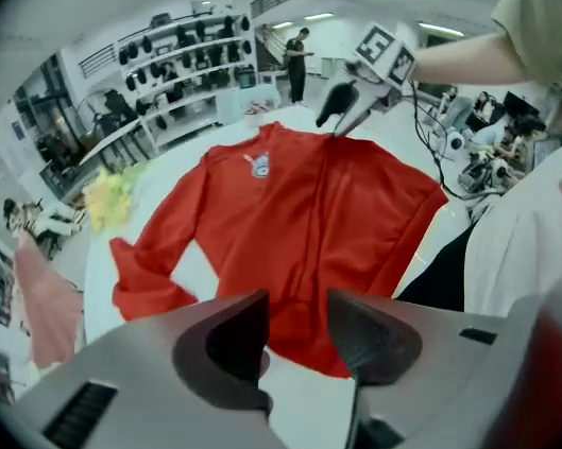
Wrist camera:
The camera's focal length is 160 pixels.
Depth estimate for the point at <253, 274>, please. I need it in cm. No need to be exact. Depth: 19 centimetres.
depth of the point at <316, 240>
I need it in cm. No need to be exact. 20 centimetres.
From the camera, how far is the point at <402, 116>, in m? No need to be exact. Estimated at 2.44 metres.
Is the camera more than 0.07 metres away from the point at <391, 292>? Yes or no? yes
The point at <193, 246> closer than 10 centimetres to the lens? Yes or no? no
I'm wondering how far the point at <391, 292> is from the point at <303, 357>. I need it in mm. Estimated: 125 millimetres.
